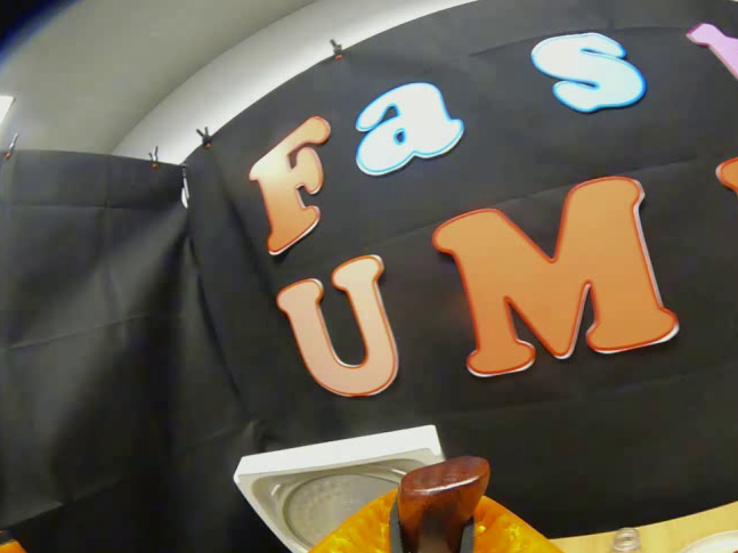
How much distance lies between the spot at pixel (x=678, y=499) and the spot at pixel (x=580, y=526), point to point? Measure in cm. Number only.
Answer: 21.2
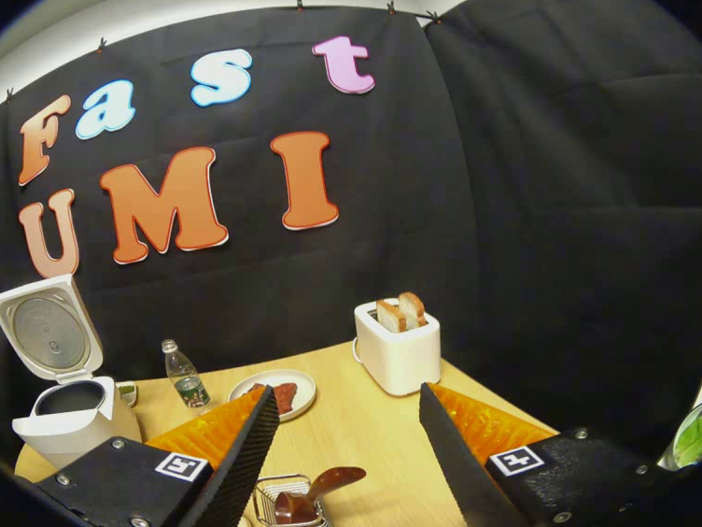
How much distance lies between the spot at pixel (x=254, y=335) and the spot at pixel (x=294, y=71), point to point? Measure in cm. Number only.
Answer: 91.9
